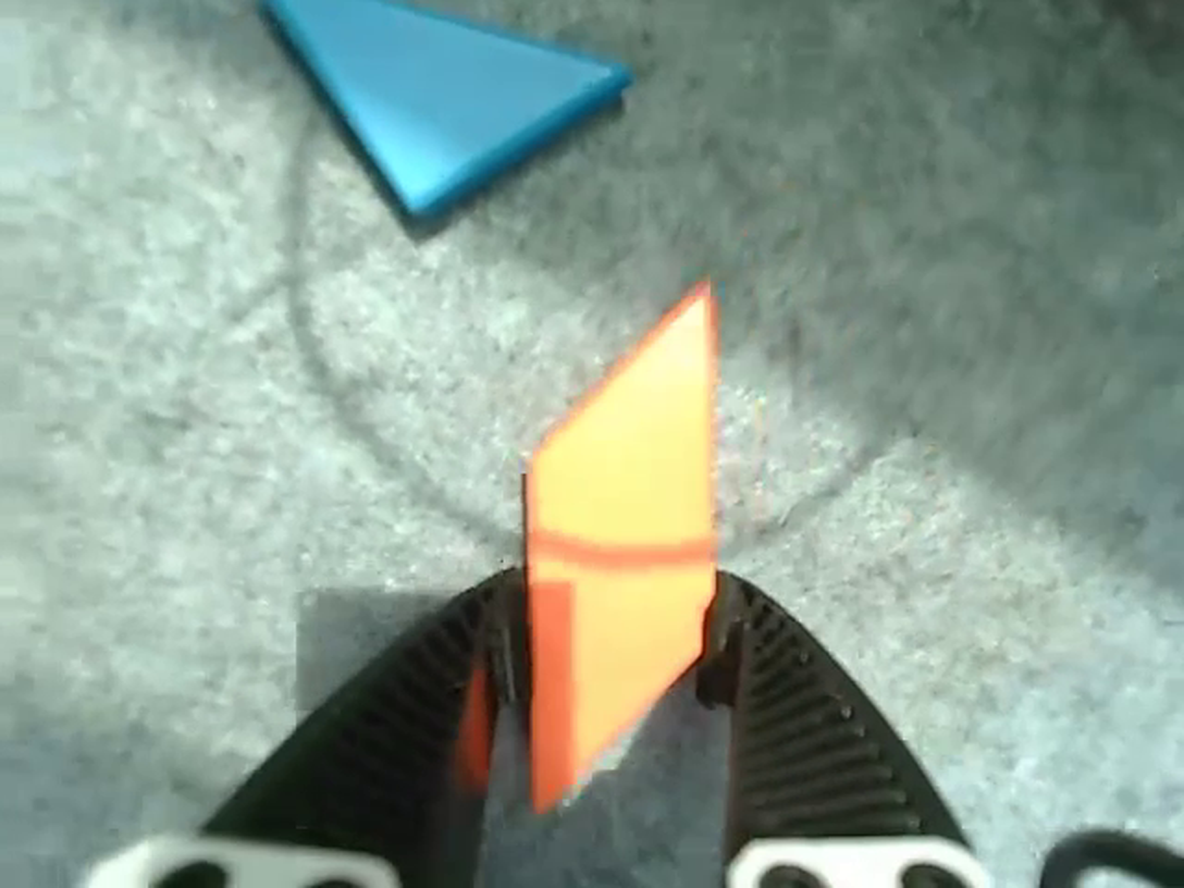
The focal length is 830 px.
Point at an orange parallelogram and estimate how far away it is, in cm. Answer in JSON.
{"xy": [618, 481], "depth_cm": 11.2}
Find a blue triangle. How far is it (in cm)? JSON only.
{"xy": [450, 100], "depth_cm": 10.4}
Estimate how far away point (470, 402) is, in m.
0.118
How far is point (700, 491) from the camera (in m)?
0.112
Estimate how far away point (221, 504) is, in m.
0.114
